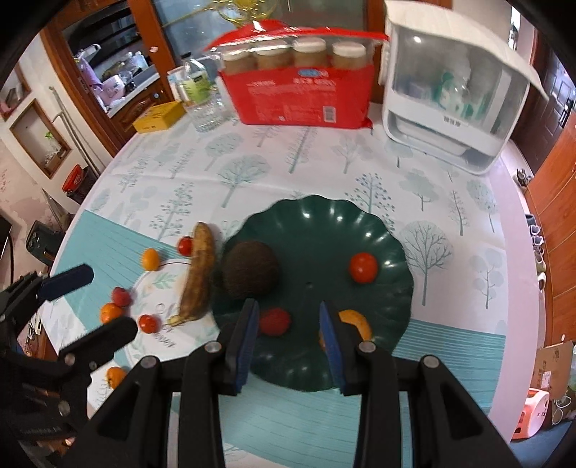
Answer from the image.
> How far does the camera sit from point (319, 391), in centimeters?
Maybe 21.1 cm.
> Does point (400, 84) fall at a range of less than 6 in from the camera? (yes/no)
No.
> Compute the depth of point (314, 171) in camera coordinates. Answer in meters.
Its depth is about 0.352 m.
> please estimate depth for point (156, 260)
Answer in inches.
Roughly 11.6 in.
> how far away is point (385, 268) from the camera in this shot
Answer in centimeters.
It's 24.9 cm away.
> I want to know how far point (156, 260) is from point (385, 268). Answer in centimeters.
Straight line: 32.5 cm.
